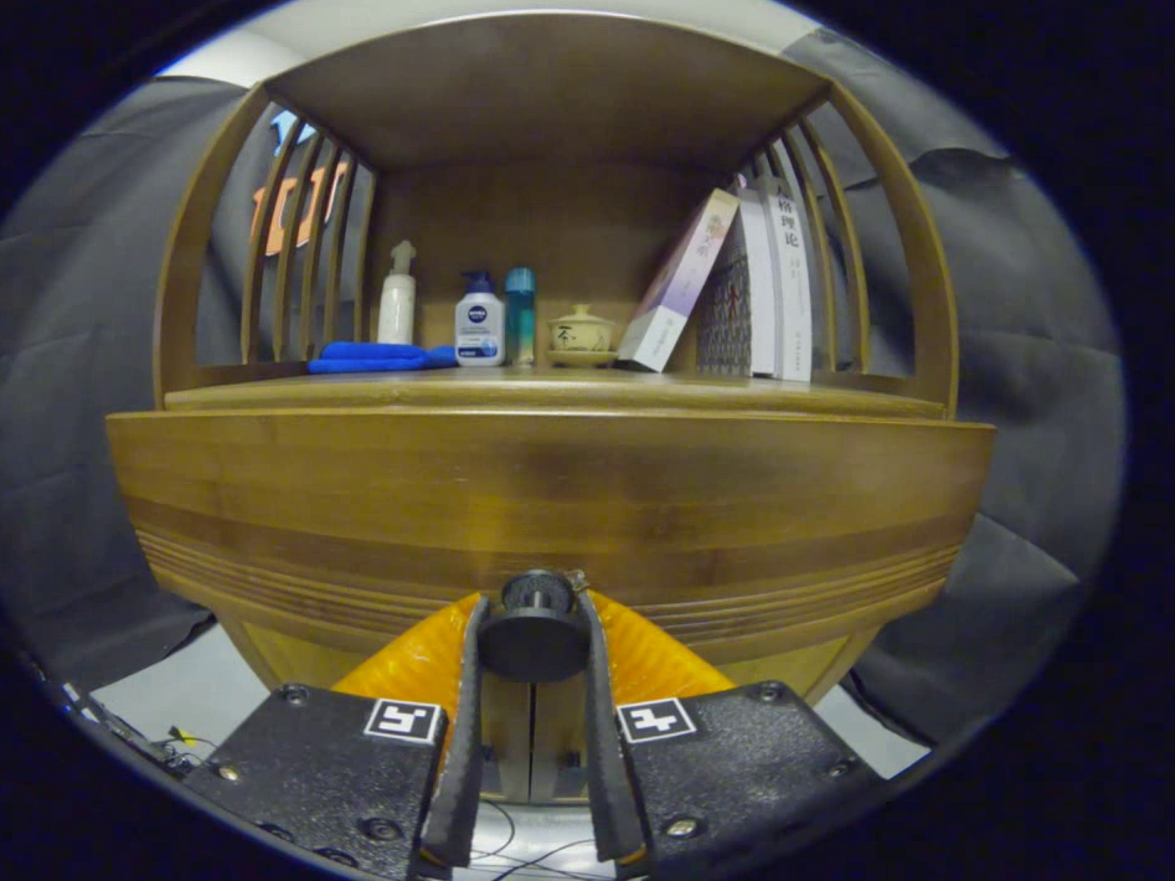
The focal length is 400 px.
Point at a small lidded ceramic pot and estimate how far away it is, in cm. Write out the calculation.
Position in the image: (580, 334)
Edge pixels: (549, 335), (612, 335)
Apparent size = 612 - 549 = 63 px
Actual size ≈ 7.1 cm
Distance from the camera = focal length · actual size / apparent size = 400 · 7.1 / 63 = 45.1 cm
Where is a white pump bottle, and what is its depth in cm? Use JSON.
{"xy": [396, 298], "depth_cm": 45.0}
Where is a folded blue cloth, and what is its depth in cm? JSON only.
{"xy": [377, 355], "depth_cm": 37.6}
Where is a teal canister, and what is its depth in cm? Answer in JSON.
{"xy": [520, 312], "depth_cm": 46.6}
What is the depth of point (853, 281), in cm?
22.9
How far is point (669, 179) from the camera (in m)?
0.432
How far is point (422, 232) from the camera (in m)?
0.472
